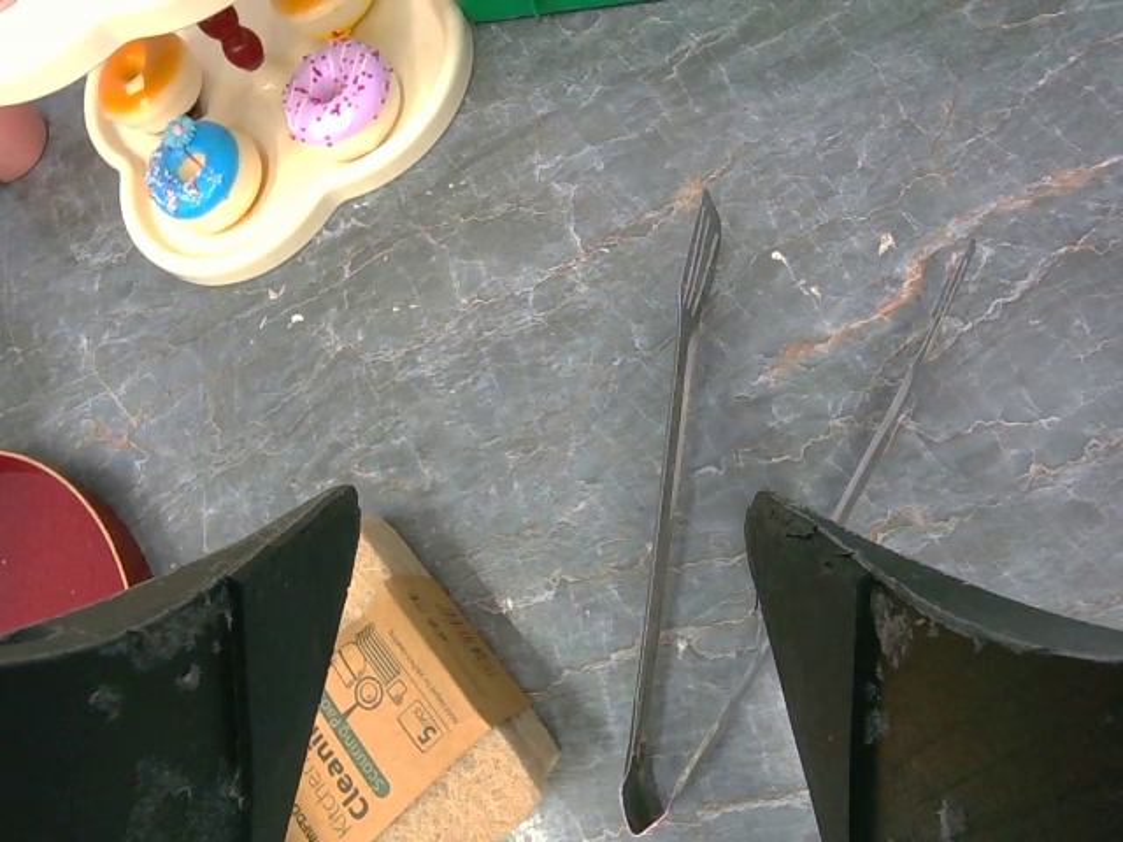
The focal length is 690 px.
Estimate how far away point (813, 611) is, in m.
0.113
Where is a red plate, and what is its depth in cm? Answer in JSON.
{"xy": [67, 553], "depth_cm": 40.4}
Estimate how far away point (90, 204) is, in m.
0.470
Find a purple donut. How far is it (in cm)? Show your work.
Location: (337, 92)
Opposite edges: (308, 143), (365, 44)
Size in the image = sqrt((365 - 308)^2 + (143 - 44)^2) = 114 px
True size: about 6.4 cm
Distance from the camera = focal length * true size / size in the image = 690 * 6.4 / 114 = 38.7 cm
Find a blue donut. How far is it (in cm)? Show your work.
Location: (204, 148)
Opposite edges: (171, 214), (216, 123)
Size in the image = sqrt((216 - 171)^2 + (214 - 123)^2) = 102 px
True size: about 6.0 cm
Distance from the camera = focal length * true size / size in the image = 690 * 6.0 / 102 = 40.6 cm
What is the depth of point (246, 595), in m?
0.097
